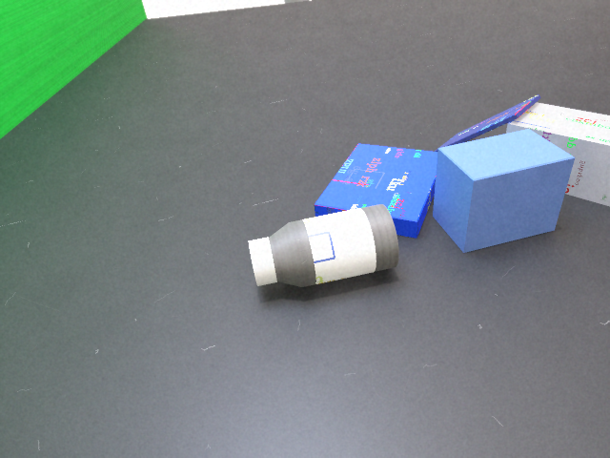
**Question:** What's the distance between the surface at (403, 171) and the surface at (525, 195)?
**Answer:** 4in.

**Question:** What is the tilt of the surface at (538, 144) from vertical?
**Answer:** 90 deg.

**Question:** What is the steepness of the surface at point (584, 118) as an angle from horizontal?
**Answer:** 0 deg.

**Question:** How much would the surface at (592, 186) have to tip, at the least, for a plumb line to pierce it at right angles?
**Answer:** 90 deg.

